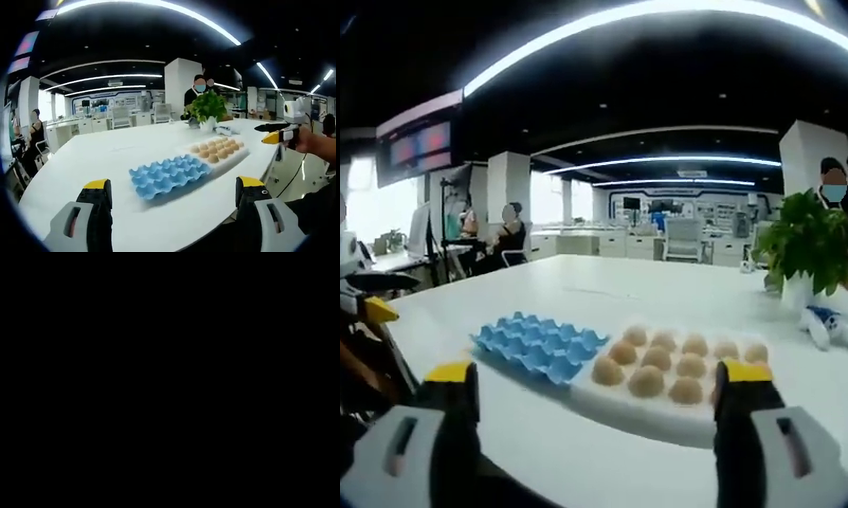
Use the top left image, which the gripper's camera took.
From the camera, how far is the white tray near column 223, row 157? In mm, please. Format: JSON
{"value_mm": 379}

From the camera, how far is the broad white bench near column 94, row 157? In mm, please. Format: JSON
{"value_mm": 463}

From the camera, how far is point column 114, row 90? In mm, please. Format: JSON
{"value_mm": 6413}

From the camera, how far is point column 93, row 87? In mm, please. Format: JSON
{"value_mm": 5481}

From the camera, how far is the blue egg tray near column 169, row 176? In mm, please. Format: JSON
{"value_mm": 293}

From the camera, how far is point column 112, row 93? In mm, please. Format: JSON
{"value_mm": 6371}

